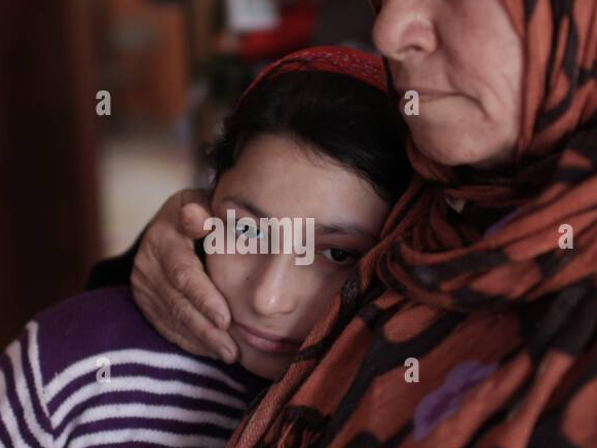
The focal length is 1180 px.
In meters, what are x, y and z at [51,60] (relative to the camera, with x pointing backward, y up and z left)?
(-3.62, 0.50, 0.76)

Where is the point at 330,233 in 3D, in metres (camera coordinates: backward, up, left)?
(-1.14, -0.01, -0.03)

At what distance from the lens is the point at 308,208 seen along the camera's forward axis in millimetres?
1124

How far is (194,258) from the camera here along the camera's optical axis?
1.16 metres

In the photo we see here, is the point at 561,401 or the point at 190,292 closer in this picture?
the point at 561,401

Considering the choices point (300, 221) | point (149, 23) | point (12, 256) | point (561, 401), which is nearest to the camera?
point (561, 401)

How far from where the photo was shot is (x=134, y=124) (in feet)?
19.4

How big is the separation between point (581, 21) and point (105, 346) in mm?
545

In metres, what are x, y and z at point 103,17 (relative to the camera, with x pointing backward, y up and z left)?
(-5.65, 0.98, 0.93)

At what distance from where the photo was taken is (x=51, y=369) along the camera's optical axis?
114 centimetres

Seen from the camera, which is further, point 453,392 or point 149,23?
point 149,23

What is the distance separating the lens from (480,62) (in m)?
0.95

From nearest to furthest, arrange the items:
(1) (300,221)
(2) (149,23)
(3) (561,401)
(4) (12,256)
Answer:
1. (3) (561,401)
2. (1) (300,221)
3. (4) (12,256)
4. (2) (149,23)

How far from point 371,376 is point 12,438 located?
0.37m

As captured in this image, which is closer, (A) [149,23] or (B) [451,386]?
(B) [451,386]

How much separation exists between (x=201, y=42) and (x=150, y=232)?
4.45 feet

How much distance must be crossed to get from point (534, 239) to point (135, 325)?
449 millimetres

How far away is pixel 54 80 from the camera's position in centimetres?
364

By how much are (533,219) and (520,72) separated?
0.41ft

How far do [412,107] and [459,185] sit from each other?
0.08 metres

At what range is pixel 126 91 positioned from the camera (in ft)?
19.1

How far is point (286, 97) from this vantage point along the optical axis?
1169 mm

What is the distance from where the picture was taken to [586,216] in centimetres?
91
